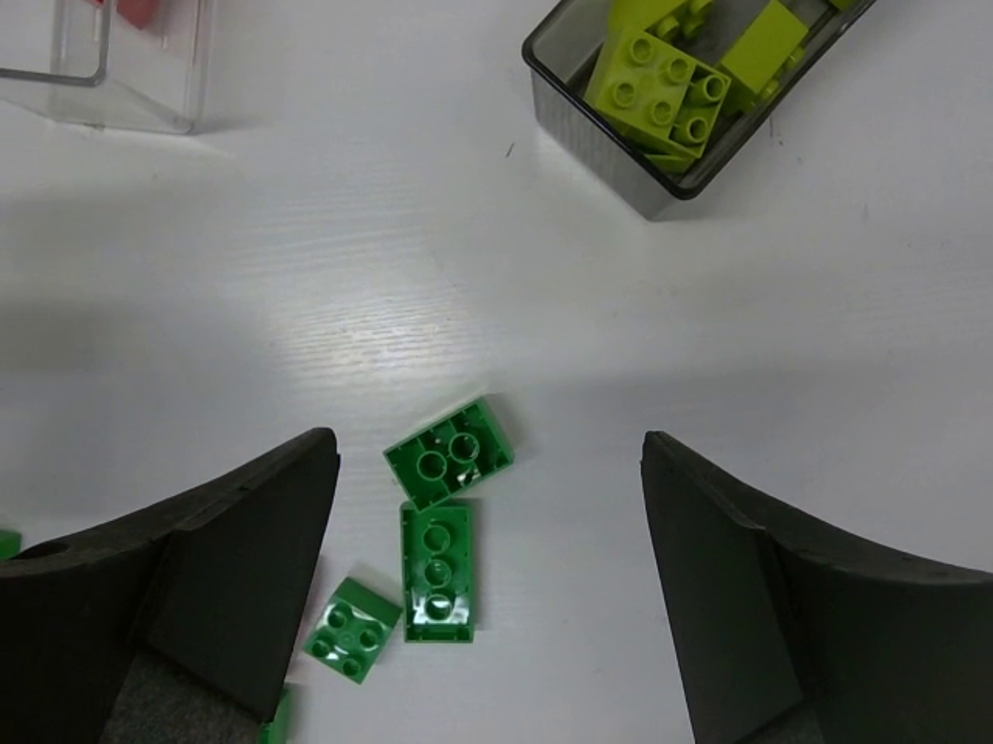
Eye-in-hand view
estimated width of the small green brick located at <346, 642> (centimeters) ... 3.0
